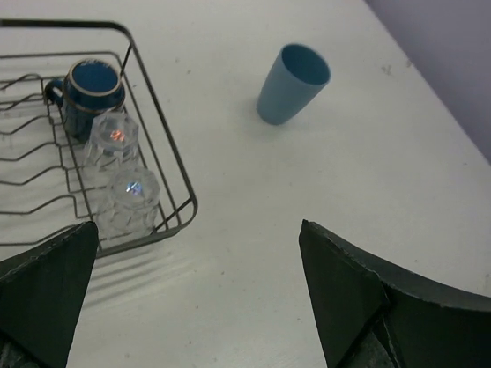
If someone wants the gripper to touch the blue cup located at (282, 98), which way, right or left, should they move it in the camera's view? right
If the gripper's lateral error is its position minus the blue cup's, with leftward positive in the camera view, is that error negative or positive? positive
